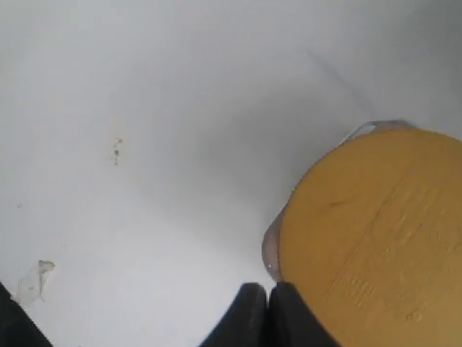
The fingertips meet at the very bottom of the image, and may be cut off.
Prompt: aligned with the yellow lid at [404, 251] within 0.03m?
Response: Nope.

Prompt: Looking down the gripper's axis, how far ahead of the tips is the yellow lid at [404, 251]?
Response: 0.059m.

